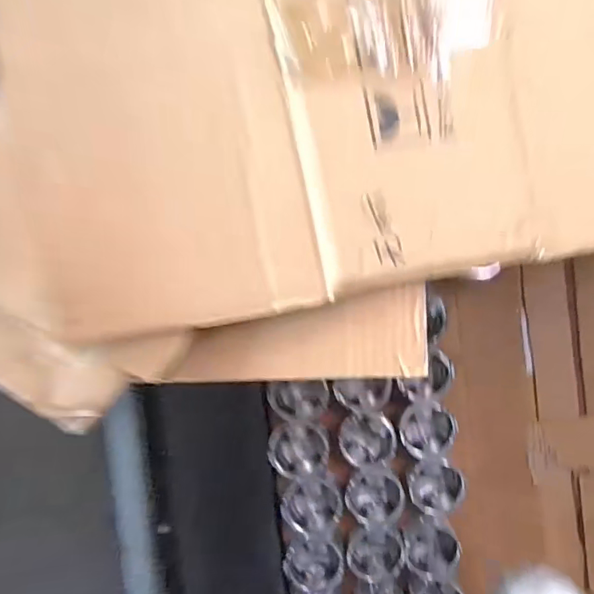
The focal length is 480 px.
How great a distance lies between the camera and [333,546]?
743 millimetres

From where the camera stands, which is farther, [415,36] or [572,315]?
[572,315]

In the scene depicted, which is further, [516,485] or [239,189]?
[516,485]

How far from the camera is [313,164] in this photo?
0.35 meters

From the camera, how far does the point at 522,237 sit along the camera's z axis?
34.2cm

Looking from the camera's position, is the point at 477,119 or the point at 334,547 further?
the point at 334,547

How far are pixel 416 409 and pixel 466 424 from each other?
0.437ft

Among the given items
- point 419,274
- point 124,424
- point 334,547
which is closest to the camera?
point 419,274

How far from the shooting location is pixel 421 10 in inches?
14.47

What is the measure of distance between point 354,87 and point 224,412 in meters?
0.53

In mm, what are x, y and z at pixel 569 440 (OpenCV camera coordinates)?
(505, 262, 780)

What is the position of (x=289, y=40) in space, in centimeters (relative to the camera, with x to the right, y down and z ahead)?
(0.0, -17.1, 36.5)

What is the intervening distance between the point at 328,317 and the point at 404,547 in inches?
22.14

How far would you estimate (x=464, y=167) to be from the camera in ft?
1.15

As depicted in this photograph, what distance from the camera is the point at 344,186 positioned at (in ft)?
1.15

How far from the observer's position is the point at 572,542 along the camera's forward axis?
75.5cm

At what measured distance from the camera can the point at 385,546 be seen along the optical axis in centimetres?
75.0

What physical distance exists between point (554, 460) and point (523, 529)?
14.2 cm

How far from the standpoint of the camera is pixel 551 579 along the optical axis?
482 millimetres

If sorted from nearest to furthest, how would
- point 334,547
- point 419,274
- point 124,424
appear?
point 419,274, point 124,424, point 334,547

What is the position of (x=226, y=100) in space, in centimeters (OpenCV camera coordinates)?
(-4.3, -13.0, 36.6)

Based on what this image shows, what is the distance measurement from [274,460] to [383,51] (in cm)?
58.7

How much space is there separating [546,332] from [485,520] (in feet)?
1.19
